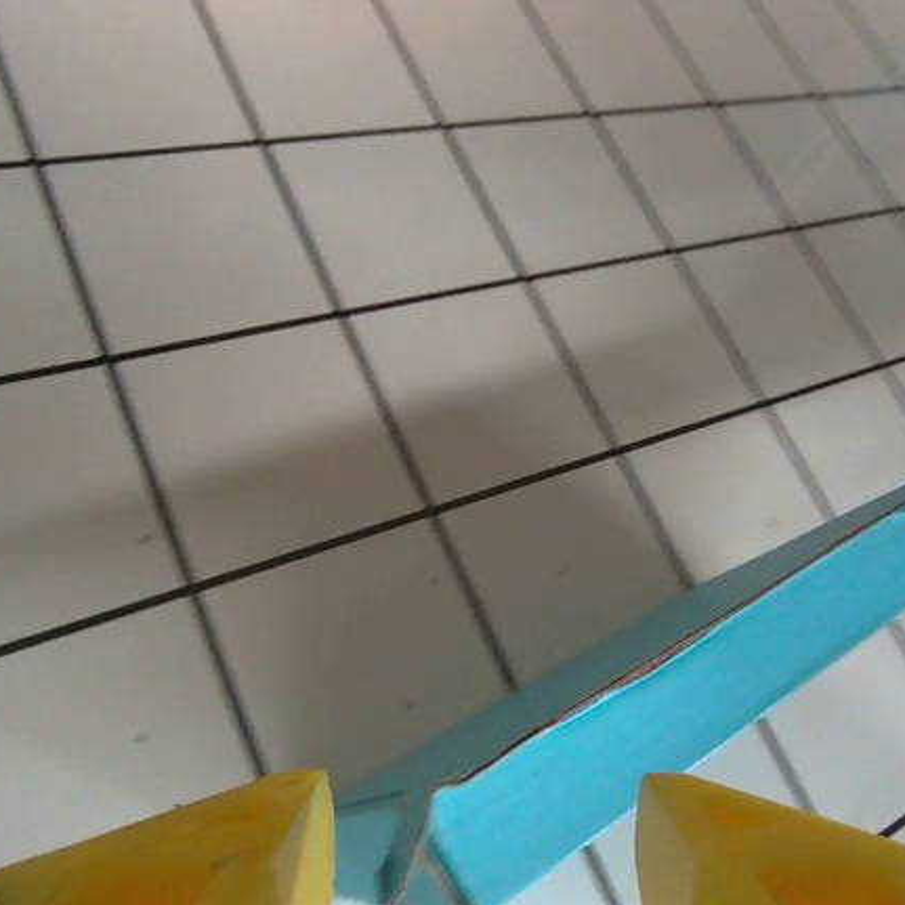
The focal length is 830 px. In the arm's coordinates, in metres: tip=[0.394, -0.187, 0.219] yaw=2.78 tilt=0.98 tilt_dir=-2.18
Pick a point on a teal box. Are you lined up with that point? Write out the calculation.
Teal box: pixel (448, 830)
Where the gripper would land if lowered straight down: (256, 886)
Gap right in the image ≈ 0.023 m
Gap up in the image ≈ 0.007 m
Image right, in the arm's axes = (cos(yaw), sin(yaw)) = (cos(2.78), sin(2.78)) = (-0.935, 0.354)
Image up, in the arm's axes = (-sin(yaw), cos(yaw)) = (-0.354, -0.935)
Move = gap right × image right + gap up × image up = 0.023 × (-0.935, 0.354) + 0.007 × (-0.354, -0.935) = (-0.024, 0.002) m
Target = tip + move = (0.394, -0.187) + (-0.024, 0.002) = (0.370, -0.185) m
Length of the move = √((-0.024)² + 0.002²) = 0.024 m
Lined up (within 0.02 m)? 0.024 ≥ 0.02, so no
